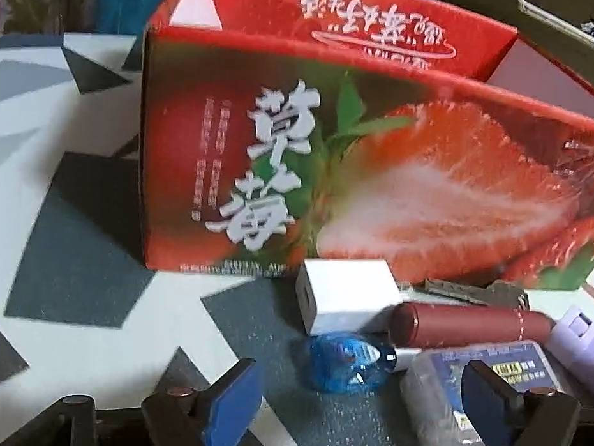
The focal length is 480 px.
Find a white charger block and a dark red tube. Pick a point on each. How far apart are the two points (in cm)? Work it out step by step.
White charger block: at (346, 294), depth ≈ 23.5 cm
Dark red tube: at (470, 325), depth ≈ 23.7 cm
Difference across the image ≈ 6.5 cm
Depth difference = 23.7 - 23.5 = 0.2 cm
Total distance = √(difference across the image² + depth difference²) = √(6.5² + 0.2²) = 6.5 cm
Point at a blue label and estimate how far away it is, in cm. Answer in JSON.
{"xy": [446, 373], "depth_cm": 20.9}
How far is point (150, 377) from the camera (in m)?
0.192
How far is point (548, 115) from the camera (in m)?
0.218
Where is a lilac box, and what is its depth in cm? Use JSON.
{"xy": [587, 353], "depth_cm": 25.8}
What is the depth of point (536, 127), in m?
0.222
